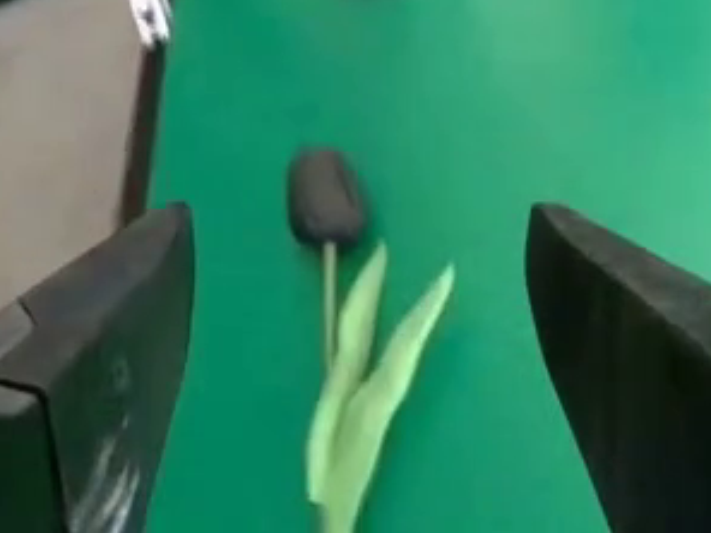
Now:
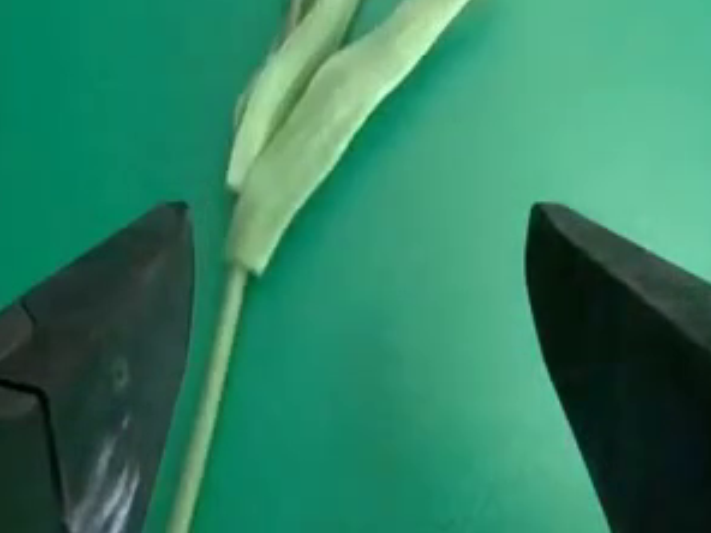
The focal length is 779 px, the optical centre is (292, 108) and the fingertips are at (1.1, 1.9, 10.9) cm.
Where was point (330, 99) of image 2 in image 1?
[360, 421]
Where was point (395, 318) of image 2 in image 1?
out of view
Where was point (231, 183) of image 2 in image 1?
[311, 496]
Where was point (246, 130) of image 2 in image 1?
[312, 452]
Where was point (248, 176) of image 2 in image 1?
[322, 487]
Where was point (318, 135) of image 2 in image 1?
[358, 447]
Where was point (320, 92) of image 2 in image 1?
[354, 417]
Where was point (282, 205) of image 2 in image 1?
[347, 502]
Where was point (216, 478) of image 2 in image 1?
out of view
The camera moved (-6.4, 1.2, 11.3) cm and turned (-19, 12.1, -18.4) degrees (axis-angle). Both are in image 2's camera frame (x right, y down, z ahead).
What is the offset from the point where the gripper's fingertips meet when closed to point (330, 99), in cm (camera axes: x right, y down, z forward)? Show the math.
In image 1: (360, 421)
Lens distortion: small
Corrected for the turn = (360, 421) rotated by (19, -12.1, 18.4) degrees = (140, 132)
Shift in x = 140 - 330 = -190 px
Pixels from centre = 140 - 292 = -152 px
Depth = (focal length * move right - pixels from centre * move ahead) / shift = (779 * (-6.4) - (-152) * 11.3) / (-190) = (-4985.6 - (-1717.6)) / (-190) = -3268 / (-190) = 17.2 cm
Right of the camera = (x - centre x) * depth / focal length = (330 - 292) * 17.2 / 779 = 0.8 cm
Down from the camera = (y - centre y) * depth / focal length = (99 - 108) * 17.2 / 779 = -0.2 cm
Offset = (right, down, depth) - fingertips = (0.8, -0.2, 17.2) - (1.1, 1.9, 10.9) = (-0.3, -2.1, 6.3) cm
Between the fingers? no
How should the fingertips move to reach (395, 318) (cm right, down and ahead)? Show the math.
In image 1: out of view, so can't triangulate
Estimated depth ≈ 16.5 cm
Right of the camera = (x - centre x) * depth / focal length = (395 - 292) * 16.5 / 779 = 2.2 cm
Down from the camera = (y - centre y) * depth / focal length = (318 - 108) * 16.5 / 779 = 4.4 cm
Offset = (right, down, depth) - fingertips = (2.2, 4.4, 16.5) - (1.1, 1.9, 10.9) = (1.1, 2.5, 5.6) cm
Between the fingers? no
